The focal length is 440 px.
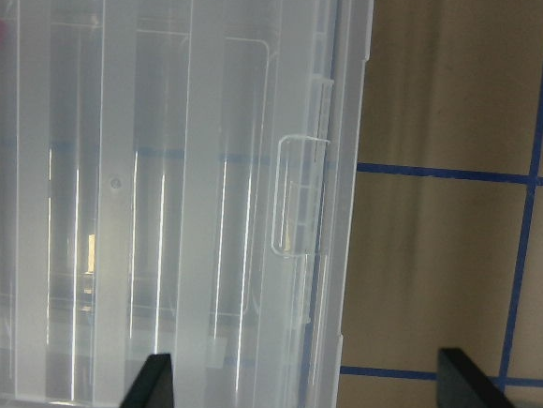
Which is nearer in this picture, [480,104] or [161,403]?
[161,403]

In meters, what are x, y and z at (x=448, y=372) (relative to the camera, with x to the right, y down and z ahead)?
(0.055, 0.052, 0.135)

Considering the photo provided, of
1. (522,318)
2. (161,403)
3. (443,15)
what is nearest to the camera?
(161,403)

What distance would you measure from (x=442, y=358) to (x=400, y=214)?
0.363m

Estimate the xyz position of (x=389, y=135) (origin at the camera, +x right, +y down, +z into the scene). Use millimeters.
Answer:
(131, -75, 481)

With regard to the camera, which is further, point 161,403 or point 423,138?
point 423,138

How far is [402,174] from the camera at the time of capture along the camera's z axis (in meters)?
0.487

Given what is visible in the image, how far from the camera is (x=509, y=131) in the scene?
481 millimetres

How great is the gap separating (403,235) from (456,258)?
0.216ft

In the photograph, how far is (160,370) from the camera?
132 mm

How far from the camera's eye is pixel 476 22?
18.39 inches

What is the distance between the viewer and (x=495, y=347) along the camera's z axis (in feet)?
1.670

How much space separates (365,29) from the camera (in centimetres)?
29.5

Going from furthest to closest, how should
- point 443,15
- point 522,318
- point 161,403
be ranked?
1. point 522,318
2. point 443,15
3. point 161,403

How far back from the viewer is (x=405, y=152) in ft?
1.587

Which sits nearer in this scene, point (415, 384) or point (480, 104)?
point (480, 104)

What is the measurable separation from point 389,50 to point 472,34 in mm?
90

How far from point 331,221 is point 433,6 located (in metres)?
0.306

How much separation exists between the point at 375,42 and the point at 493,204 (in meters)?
0.222

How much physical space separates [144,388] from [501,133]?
0.479 m

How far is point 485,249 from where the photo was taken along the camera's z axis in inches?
19.53

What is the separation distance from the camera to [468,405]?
4.82 inches

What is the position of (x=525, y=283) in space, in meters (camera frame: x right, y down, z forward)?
(0.292, 0.092, 0.500)
